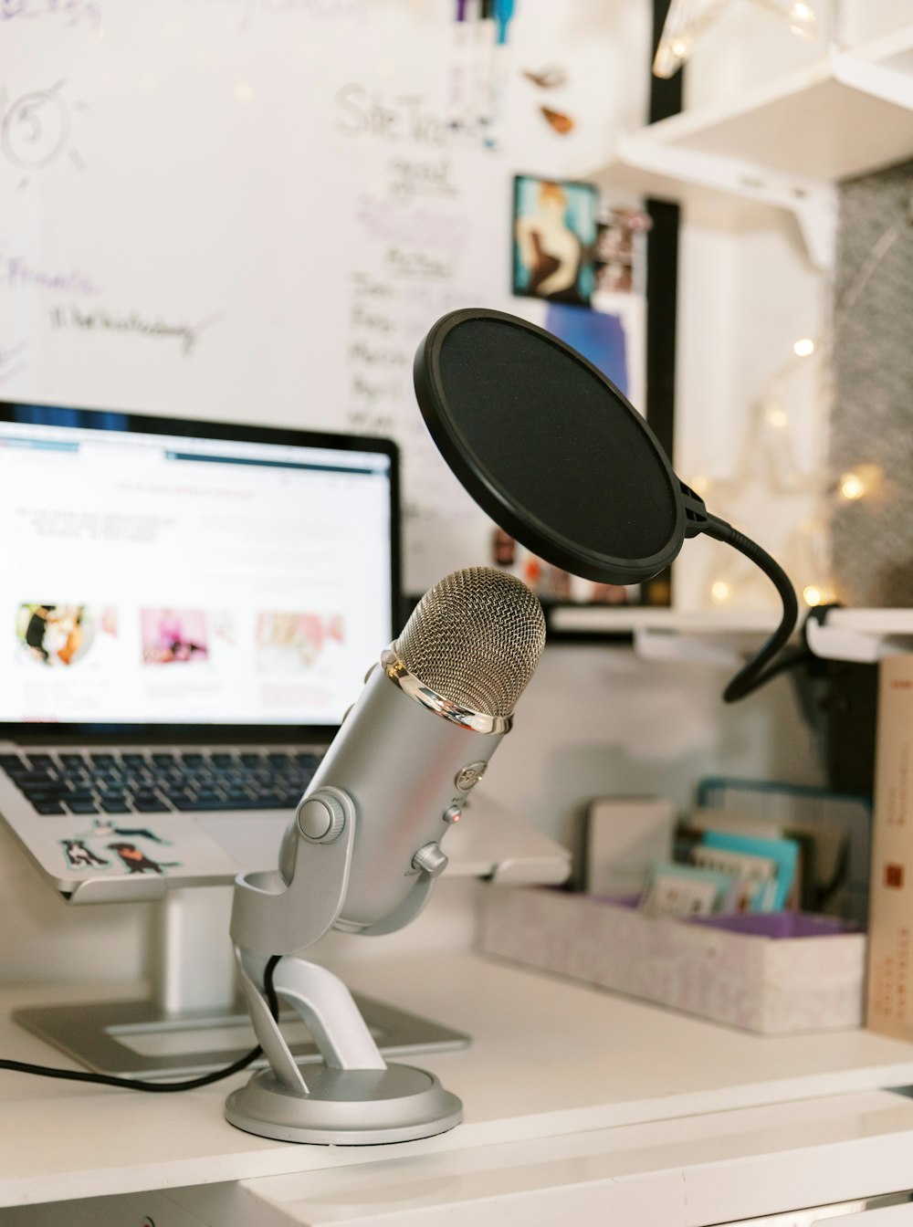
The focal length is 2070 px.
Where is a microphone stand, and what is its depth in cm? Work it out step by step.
Position in the image: (323, 1001)
Edges: (299, 808), (348, 1144)
Size in pixels = √((348 − 299)² + (1144 − 808)²) = 340 px
True size ≈ 18.7 cm
Depth = focal length × true size ÷ size in pixels = 2070 × 18.7 ÷ 340 = 113.8 cm
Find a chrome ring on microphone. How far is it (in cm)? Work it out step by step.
Position in the image: (438, 699)
Edges: (381, 664), (507, 731)
Size in pixels = √((507 − 381)² + (731 − 664)²) = 143 px
True size ≈ 7.6 cm
Depth = focal length × true size ÷ size in pixels = 2070 × 7.6 ÷ 143 = 110.0 cm
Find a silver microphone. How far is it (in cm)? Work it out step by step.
Position in the image: (424, 737)
Edges: (335, 926), (505, 574)
Size in pixels = √((505 − 335)² + (926 − 574)²) = 391 px
True size ≈ 21.0 cm
Depth = focal length × true size ÷ size in pixels = 2070 × 21.0 ÷ 391 = 111.2 cm
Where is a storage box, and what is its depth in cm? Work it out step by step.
Position in the image: (690, 956)
Edges: (484, 919), (863, 992)
Size in pixels = √((863 − 484)² + (992 − 919)²) = 386 px
True size ≈ 27.8 cm
Depth = focal length × true size ÷ size in pixels = 2070 × 27.8 ÷ 386 = 149.1 cm
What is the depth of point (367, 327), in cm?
167.4
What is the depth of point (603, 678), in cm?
180.5
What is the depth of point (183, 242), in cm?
159.4
